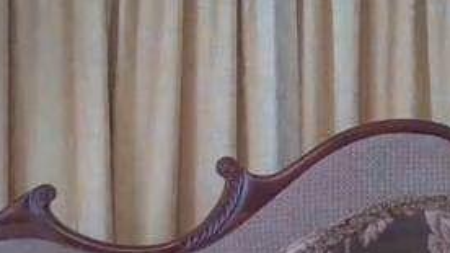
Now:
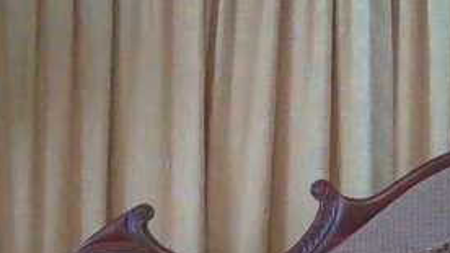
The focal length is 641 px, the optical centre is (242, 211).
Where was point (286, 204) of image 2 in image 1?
[193, 181]
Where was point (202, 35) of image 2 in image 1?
[104, 7]
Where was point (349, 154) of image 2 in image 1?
[256, 130]
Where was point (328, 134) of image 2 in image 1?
[235, 110]
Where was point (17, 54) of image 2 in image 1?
out of view
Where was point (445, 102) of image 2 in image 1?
[349, 78]
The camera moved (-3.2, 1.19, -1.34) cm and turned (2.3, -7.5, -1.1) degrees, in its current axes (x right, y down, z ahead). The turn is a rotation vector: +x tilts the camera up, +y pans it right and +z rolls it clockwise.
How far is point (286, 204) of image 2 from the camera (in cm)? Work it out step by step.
In image 1: (193, 181)
Lens distortion: small
With the camera's turn undone = (193, 181) rotated by (-2.3, 7.5, 1.1) degrees = (277, 207)
Shift in x = 277 − 286 = -9 px, too small to triangulate
Depth by eye ≈ 246.2 cm
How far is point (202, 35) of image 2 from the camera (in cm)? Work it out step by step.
In image 1: (104, 7)
Lens distortion: small
With the camera's turn undone = (104, 7) rotated by (-2.3, 7.5, 1.1) degrees = (195, 37)
Shift in x = 195 − 202 = -7 px, too small to triangulate
Depth by eye ≈ 246.4 cm
